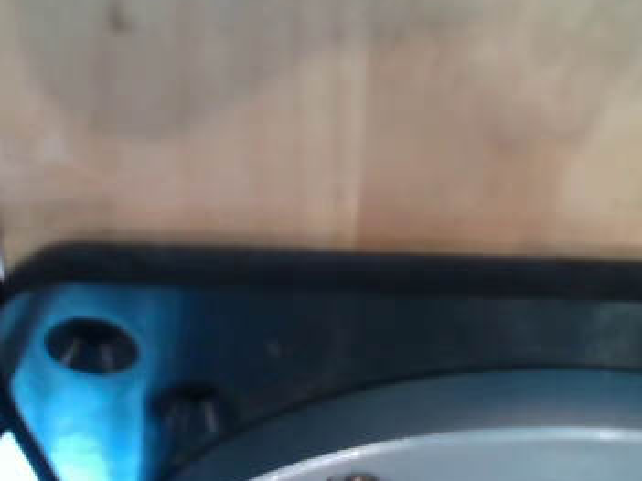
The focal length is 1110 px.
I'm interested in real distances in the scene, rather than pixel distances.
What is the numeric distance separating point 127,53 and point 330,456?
0.055 meters

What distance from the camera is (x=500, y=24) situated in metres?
0.108

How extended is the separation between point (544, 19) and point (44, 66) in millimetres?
49

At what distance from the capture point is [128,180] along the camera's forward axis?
0.403ft

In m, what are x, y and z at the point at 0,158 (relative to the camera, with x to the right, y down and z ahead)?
(-0.035, -0.009, 0.121)

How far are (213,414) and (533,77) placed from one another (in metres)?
0.061

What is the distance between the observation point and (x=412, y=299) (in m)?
0.129

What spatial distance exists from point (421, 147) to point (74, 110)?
37 mm

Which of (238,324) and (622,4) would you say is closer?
(622,4)

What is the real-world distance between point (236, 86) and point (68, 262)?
0.107 ft

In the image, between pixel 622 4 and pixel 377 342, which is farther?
pixel 377 342

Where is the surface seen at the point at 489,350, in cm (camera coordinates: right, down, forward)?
(2.0, 1.3, 13.4)

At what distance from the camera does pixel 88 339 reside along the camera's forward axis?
138mm

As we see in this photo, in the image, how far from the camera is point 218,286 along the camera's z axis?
12.8 centimetres

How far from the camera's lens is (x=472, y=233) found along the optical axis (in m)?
0.129

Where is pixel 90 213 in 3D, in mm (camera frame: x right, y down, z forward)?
(-26, -3, 127)

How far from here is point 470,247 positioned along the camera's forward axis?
0.131 m

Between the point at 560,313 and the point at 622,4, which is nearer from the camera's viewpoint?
the point at 622,4

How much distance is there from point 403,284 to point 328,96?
0.087 feet

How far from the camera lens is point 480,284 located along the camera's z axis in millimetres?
130

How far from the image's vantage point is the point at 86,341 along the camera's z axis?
0.139 meters
